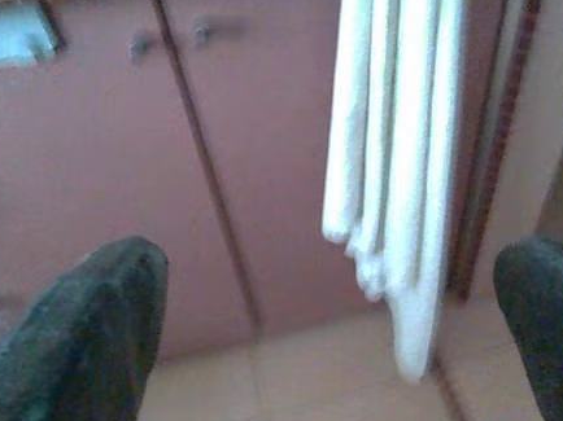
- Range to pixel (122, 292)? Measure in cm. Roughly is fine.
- Around 8cm.
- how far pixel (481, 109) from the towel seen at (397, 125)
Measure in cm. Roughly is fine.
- I get 19cm.
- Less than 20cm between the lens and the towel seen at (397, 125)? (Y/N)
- N
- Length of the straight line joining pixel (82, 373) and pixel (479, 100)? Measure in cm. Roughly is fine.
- The distance is about 61cm.
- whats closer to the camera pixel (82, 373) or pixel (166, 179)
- Pixel (82, 373) is closest.
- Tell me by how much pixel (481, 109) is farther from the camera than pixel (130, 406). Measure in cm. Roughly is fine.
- My estimate is 53cm.
